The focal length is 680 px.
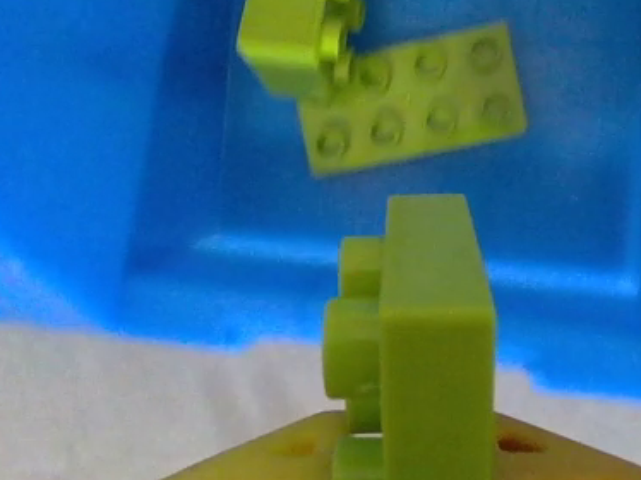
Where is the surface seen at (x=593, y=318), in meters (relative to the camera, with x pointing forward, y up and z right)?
(0.155, -0.019, 0.065)

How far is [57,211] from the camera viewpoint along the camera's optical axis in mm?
141

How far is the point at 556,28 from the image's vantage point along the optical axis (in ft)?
0.616

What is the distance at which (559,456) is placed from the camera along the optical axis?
75 mm

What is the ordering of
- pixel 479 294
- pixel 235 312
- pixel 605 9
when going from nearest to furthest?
pixel 479 294
pixel 235 312
pixel 605 9

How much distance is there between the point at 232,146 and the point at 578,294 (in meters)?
0.111

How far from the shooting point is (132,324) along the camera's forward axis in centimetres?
16.7

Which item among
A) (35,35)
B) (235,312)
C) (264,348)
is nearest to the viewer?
(35,35)

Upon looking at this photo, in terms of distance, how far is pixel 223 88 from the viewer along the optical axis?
0.205m

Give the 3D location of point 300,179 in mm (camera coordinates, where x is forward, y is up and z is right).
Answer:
(207, 19, -6)

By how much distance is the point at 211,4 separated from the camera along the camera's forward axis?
0.193 m

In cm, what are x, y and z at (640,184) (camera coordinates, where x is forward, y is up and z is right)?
(18.3, 1.6, 9.1)

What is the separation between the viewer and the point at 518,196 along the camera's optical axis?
19.3cm

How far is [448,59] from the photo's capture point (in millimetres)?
187

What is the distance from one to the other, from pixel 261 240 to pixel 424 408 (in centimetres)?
15.2

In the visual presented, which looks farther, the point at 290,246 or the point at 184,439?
the point at 184,439

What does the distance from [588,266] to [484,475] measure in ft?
0.464

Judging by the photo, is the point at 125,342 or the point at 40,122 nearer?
the point at 40,122

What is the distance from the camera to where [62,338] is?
23.8cm

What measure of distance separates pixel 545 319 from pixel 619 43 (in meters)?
0.089

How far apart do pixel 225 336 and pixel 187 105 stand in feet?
0.214

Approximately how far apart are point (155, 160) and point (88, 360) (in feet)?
0.307

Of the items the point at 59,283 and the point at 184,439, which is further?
the point at 184,439
